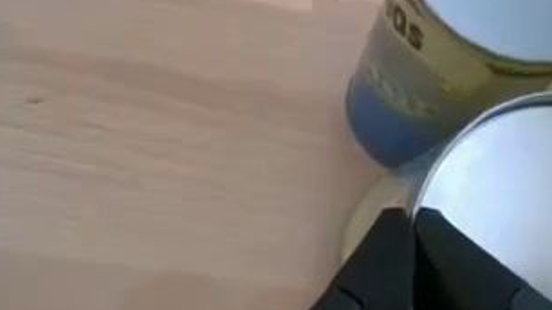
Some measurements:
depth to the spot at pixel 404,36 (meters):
0.17
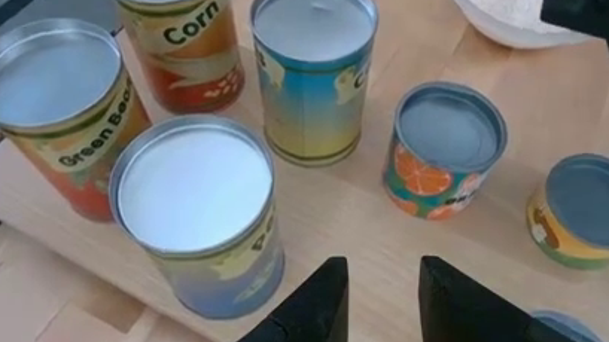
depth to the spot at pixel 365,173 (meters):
0.33
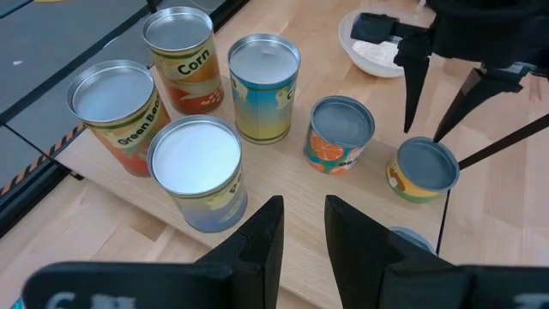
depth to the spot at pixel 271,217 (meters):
0.08
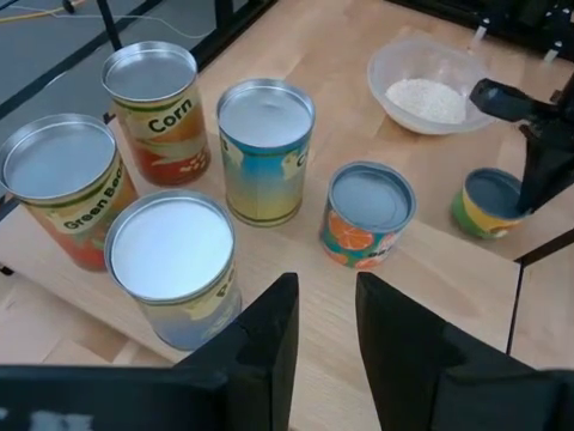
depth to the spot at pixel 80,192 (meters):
0.22
